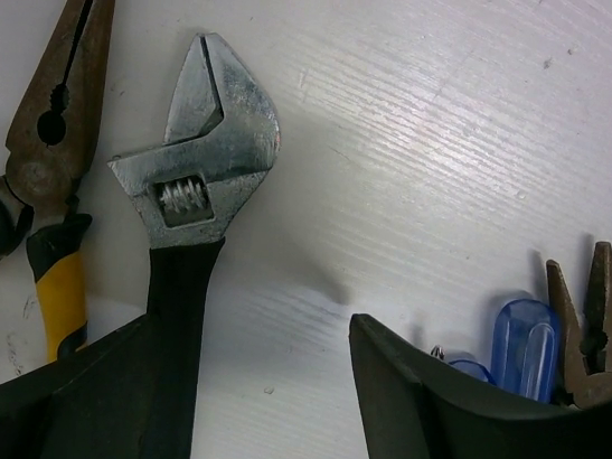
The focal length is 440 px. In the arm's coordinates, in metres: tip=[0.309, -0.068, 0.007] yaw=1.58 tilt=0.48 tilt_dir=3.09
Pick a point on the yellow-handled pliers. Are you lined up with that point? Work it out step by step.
Yellow-handled pliers: pixel (53, 133)
Spot straight below the gripper: (254, 312)
Offset right in the picture ≈ -0.053 m
Offset up in the picture ≈ 0.063 m
Picture right, in the arm's axes = (cos(yaw), sin(yaw)) = (cos(1.58), sin(1.58)) = (-0.009, 1.000)
Picture up, in the arm's axes = (-sin(yaw), cos(yaw)) = (-1.000, -0.009)
Move = offset right * picture right + offset up * picture up = -0.053 * (-0.009, 1.000) + 0.063 * (-1.000, -0.009) = (-0.063, -0.054) m
Goal = tip + move = (0.309, -0.068) + (-0.063, -0.054) = (0.246, -0.122) m
Distance to move = sqrt((-0.063)^2 + (-0.054)^2) = 0.083 m
Lined up (within 0.02 m)? 0.083 >= 0.02, so no
